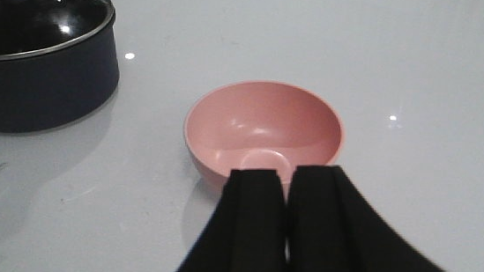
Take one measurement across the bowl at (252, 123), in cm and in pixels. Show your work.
Actual size ≈ 13.0 cm
Edges: (184, 136), (343, 136)
Apparent size = 343 - 184 = 159 px
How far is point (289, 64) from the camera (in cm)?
55.9
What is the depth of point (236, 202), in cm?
9.2
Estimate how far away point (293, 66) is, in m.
0.555
